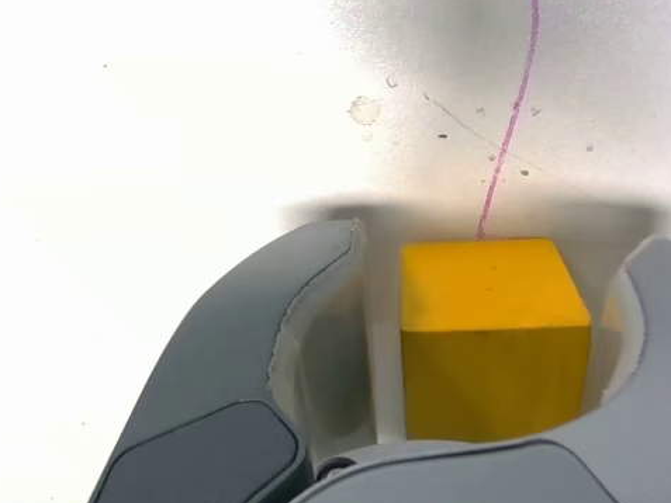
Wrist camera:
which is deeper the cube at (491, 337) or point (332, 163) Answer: point (332, 163)
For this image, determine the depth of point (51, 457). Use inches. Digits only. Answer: 8.2
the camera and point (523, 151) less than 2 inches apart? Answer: No
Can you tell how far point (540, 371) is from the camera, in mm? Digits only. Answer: 114
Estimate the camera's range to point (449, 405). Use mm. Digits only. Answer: 118
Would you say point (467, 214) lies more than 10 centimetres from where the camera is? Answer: Yes
